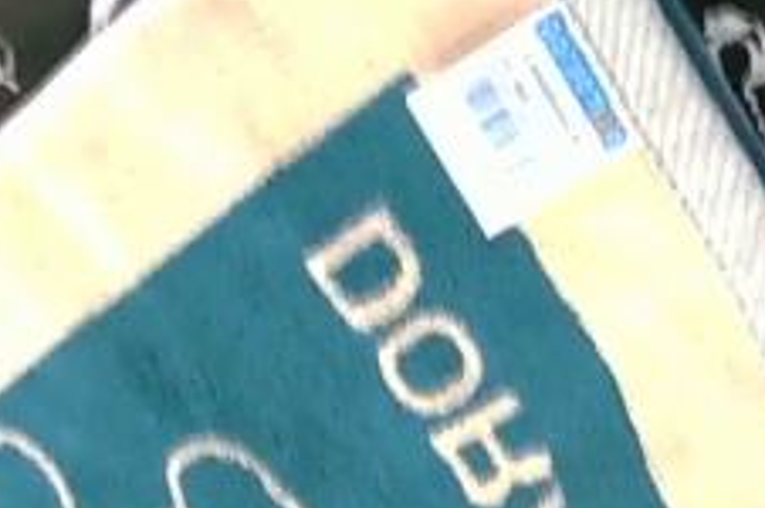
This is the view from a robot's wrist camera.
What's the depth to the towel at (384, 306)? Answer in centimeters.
31.0 cm
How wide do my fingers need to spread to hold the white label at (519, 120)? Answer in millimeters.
39 mm
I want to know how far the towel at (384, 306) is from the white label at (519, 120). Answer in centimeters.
5.6 cm
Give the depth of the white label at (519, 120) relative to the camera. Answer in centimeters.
27.8 cm
